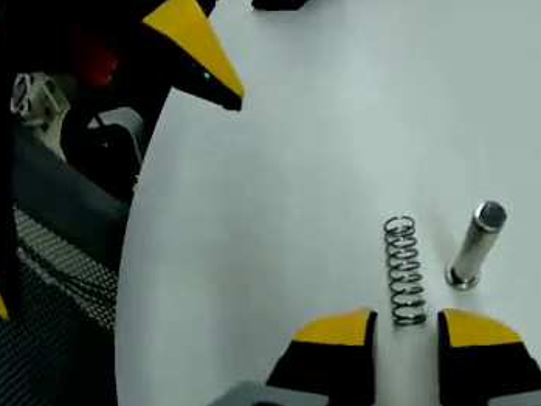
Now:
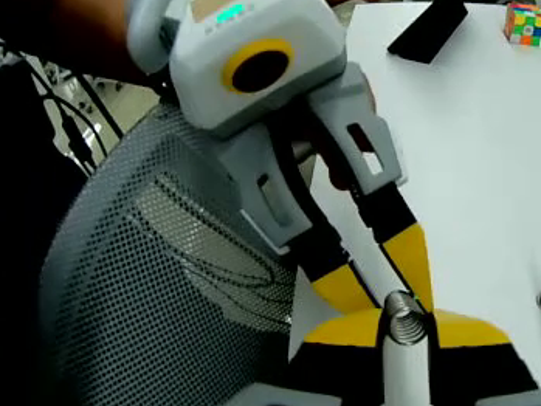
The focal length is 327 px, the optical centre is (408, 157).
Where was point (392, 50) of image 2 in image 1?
[258, 4]
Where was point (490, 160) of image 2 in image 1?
[363, 90]
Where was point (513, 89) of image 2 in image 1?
[399, 16]
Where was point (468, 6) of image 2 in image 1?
out of view
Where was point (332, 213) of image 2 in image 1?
[162, 189]
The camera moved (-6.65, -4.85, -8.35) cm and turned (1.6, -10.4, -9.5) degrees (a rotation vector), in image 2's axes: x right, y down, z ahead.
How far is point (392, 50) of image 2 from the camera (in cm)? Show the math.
In image 1: (258, 4)
Lens distortion: too large to triangulate
Depth: about 46.5 cm
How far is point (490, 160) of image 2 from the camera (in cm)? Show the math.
In image 1: (363, 90)
Lens distortion: small
Corrected for the turn = (363, 90) rotated by (-1.6, 10.4, 9.5) degrees = (433, 98)
Parallax in y = 98 - 160 = -62 px
Pixels from centre = 98 - 157 = -59 px
Depth = (focal length * move down - pixels from centre * move ahead) / parallax = (327 * (-4.85) - (-59) * (-8.35)) / (-62) = (-1585.95 - 492.65) / (-62) = -2078.6 / (-62) = 33.5 cm
